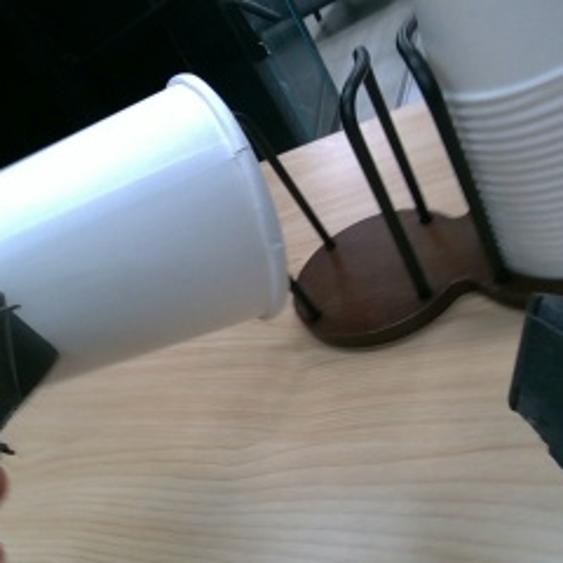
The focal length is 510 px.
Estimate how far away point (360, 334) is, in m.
0.277
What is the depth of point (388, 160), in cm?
41.3
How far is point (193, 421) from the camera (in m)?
0.318
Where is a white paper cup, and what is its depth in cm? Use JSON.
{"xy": [118, 231], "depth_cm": 12.3}
